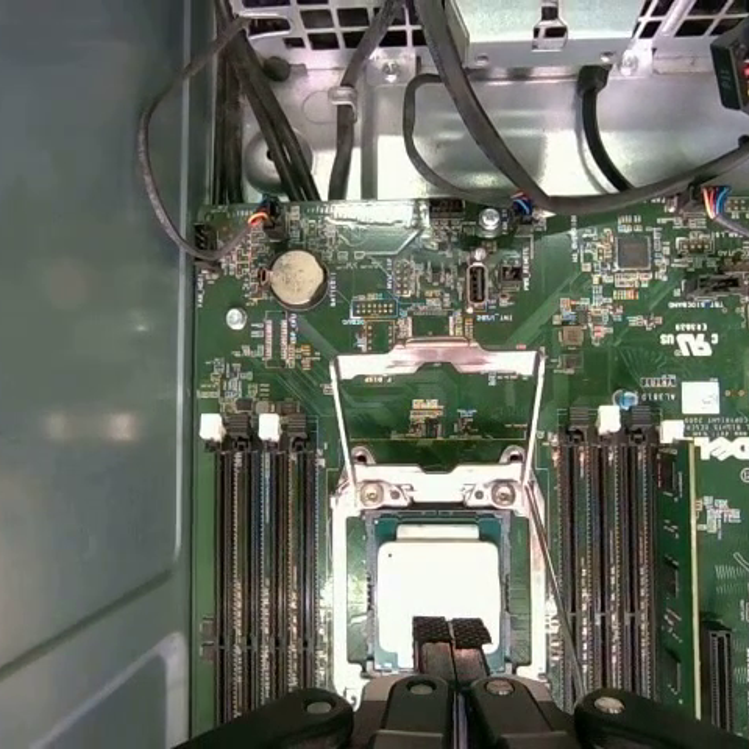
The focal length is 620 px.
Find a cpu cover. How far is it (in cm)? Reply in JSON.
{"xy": [436, 351], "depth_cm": 22.3}
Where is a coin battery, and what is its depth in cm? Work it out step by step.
Pixel: (295, 280)
Opposite edges: (276, 257), (319, 300)
Apparent size = √((319 - 276)² + (300 - 257)²) = 61 px
Physical size ≈ 2.3 cm
Depth = focal length · physical size / apparent size = 620 · 2.3 / 61 = 23.4 cm
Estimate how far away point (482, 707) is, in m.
0.099
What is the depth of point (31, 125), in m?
0.143
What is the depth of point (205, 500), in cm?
22.8
